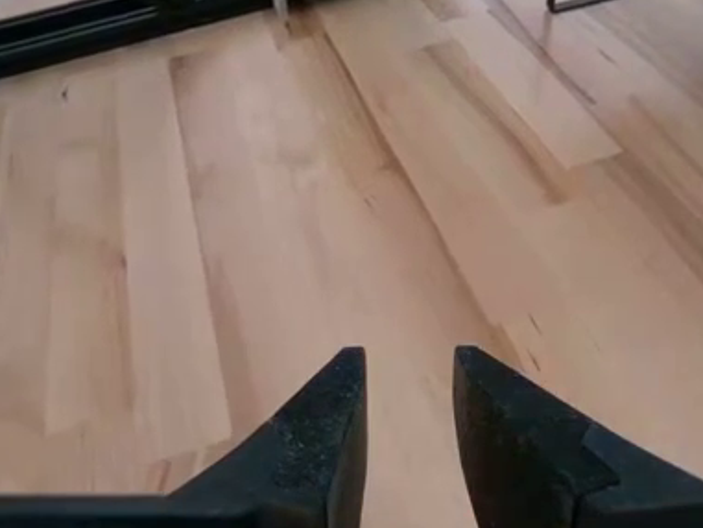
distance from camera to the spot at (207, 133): 18 inches
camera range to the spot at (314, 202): 15 inches
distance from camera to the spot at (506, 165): 15 inches
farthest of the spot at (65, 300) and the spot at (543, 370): the spot at (65, 300)
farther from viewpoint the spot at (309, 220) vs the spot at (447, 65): the spot at (447, 65)
